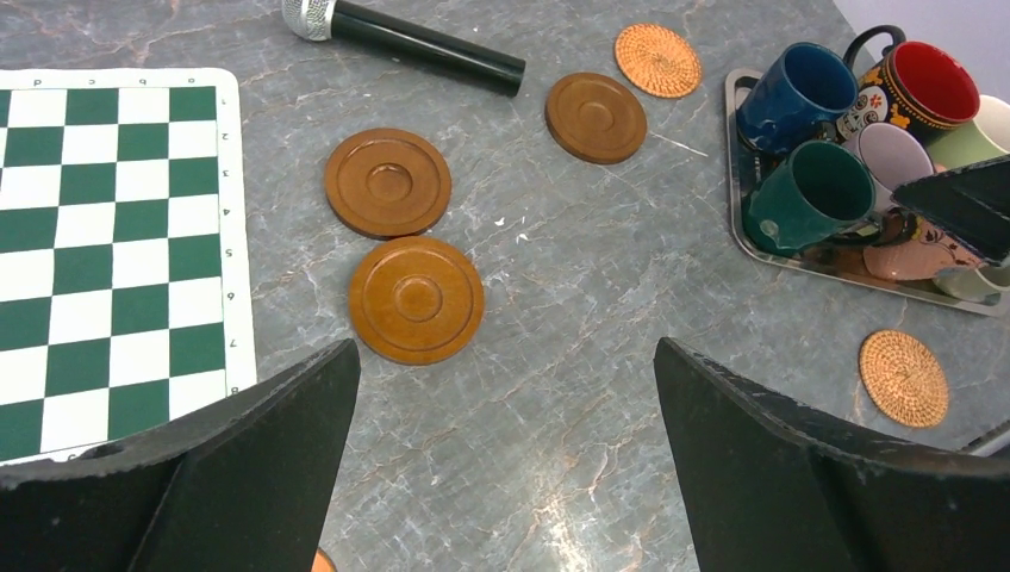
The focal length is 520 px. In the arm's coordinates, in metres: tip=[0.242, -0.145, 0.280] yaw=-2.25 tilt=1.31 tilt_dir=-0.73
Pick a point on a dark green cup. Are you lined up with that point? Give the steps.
Dark green cup: pixel (780, 215)
Going straight down, the gripper lands at: (434, 454)
Offset right in the picture ≈ 0.308 m
Offset up in the picture ≈ 0.218 m
Picture right, in the arm's axes = (cos(yaw), sin(yaw)) = (cos(-2.25), sin(-2.25)) = (-0.628, -0.778)
Picture up, in the arm's axes = (-sin(yaw), cos(yaw)) = (0.778, -0.628)
Move = offset right × picture right + offset up × picture up = 0.308 × (-0.628, -0.778) + 0.218 × (0.778, -0.628) = (-0.024, -0.377) m
New position = tip + move = (0.242, -0.145) + (-0.024, -0.377) = (0.218, -0.522) m
Length of the move = √((-0.024)² + (-0.377)²) = 0.378 m
Lined up (within 0.02 m)? 0.378 ≥ 0.02, so no
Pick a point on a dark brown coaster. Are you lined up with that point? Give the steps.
Dark brown coaster: pixel (598, 124)
Going straight down, the gripper lands at: (434, 454)
Offset right in the picture ≈ 0.148 m
Offset up in the picture ≈ 0.330 m
Picture right, in the arm's axes = (cos(yaw), sin(yaw)) = (cos(-2.25), sin(-2.25)) = (-0.628, -0.778)
Picture up, in the arm's axes = (-sin(yaw), cos(yaw)) = (0.778, -0.628)
Move = offset right × picture right + offset up × picture up = 0.148 × (-0.628, -0.778) + 0.330 × (0.778, -0.628) = (0.164, -0.322) m
New position = tip + move = (0.242, -0.145) + (0.164, -0.322) = (0.406, -0.467) m
Length of the move = √(0.164² + (-0.322)²) = 0.361 m
Lined up (within 0.02 m)? 0.361 ≥ 0.02, so no
